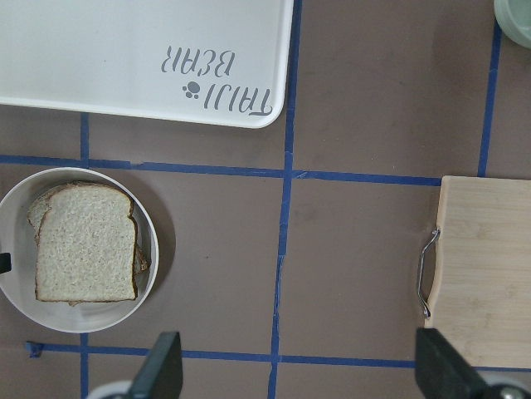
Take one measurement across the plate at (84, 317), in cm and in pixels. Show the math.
Real size ≈ 20.1 cm
Edges: (79, 169), (79, 332)
Size in pixels = 332 - 169 = 163 px
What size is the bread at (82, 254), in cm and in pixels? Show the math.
Real size ≈ 13.5 cm
Edges: (81, 183), (84, 301)
Size in pixels = √((84 - 81)² + (301 - 183)²) = 118 px
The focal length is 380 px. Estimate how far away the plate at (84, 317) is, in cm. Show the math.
Distance from the camera = focal length · real size / size in pixels = 380 · 20.1 / 163 = 46.9 cm
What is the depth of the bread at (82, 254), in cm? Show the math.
Distance from the camera = focal length · real size / size in pixels = 380 · 13.5 / 118 = 43.5 cm
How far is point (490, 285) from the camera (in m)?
0.47
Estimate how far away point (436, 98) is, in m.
0.46
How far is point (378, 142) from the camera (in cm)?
46.5
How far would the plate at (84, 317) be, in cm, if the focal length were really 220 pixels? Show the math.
Distance from the camera = focal length · real size / size in pixels = 220 · 20.1 / 163 = 27.1 cm
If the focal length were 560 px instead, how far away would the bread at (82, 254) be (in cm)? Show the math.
Distance from the camera = focal length · real size / size in pixels = 560 · 13.5 / 118 = 64.1 cm
